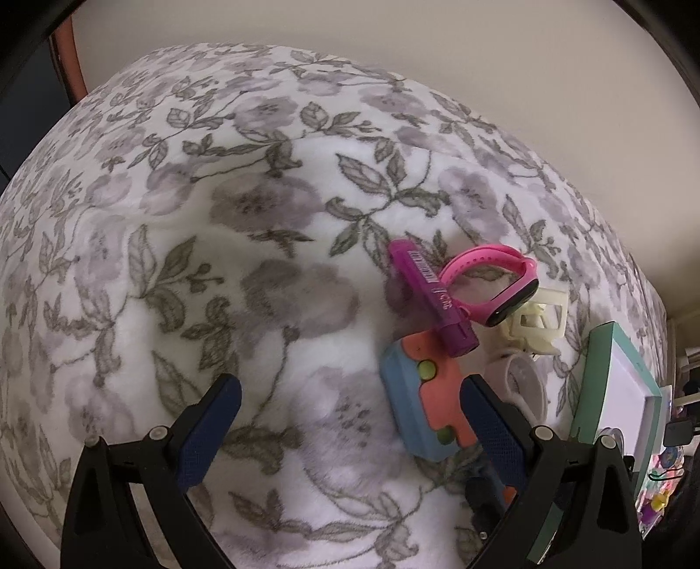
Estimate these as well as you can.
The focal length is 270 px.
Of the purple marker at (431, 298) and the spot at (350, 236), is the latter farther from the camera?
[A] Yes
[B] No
[A] Yes
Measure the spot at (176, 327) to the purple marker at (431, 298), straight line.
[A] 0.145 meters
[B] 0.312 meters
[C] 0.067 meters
[A] 0.145 meters
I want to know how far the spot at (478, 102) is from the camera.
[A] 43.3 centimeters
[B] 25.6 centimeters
[B] 25.6 centimeters
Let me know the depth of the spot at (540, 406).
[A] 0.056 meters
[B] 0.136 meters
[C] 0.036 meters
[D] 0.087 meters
[B] 0.136 meters
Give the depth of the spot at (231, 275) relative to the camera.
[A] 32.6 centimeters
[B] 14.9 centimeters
[B] 14.9 centimeters
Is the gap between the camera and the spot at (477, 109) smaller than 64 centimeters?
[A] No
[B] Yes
[B] Yes
